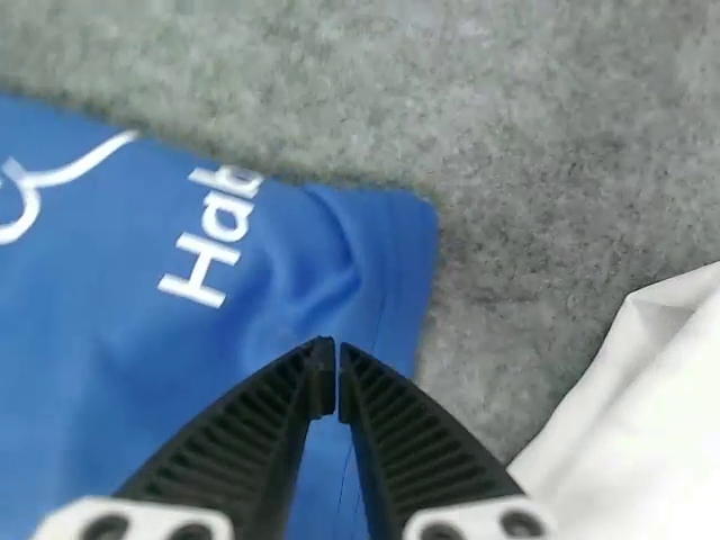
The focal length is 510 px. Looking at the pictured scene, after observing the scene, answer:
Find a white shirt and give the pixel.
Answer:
(647,394)

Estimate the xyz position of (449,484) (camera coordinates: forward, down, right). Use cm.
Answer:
(8.5, 3.6, 1.3)

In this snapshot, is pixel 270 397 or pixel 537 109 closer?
pixel 270 397

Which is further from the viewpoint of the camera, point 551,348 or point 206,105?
point 551,348

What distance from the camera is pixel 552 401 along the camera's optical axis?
0.196m

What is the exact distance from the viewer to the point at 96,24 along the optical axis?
15.9 centimetres

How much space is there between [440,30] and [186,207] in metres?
0.102

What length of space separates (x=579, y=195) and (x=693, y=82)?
56 mm

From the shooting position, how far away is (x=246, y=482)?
8.5cm

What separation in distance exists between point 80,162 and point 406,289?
0.109 meters

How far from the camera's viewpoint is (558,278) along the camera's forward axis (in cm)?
18.7

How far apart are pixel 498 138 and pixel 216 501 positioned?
0.145 metres

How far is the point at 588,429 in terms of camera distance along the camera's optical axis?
18.3cm

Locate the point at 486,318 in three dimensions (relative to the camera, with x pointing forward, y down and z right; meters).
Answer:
(0.188, 0.018, 0.043)

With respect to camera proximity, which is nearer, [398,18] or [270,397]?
[270,397]

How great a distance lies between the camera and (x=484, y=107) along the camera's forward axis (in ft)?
0.577

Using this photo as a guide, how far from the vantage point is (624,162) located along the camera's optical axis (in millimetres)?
182

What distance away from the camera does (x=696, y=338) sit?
0.164 meters
